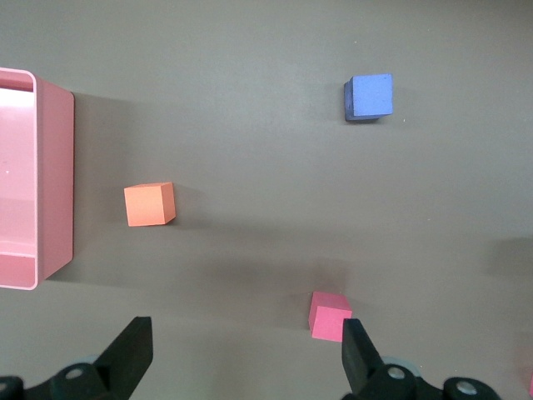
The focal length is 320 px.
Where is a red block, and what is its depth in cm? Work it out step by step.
Position in the image: (330, 308)
Edge pixels: (326, 339), (334, 294)
Span in the image = sqrt((334 - 326)^2 + (339 - 294)^2) = 46 px
Actual span: about 7.7 cm
Depth = focal length * actual span / span in the image = 320 * 7.7 / 46 = 53.6 cm
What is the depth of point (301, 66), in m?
0.528
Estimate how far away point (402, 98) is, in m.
0.534
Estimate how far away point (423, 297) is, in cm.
58.8
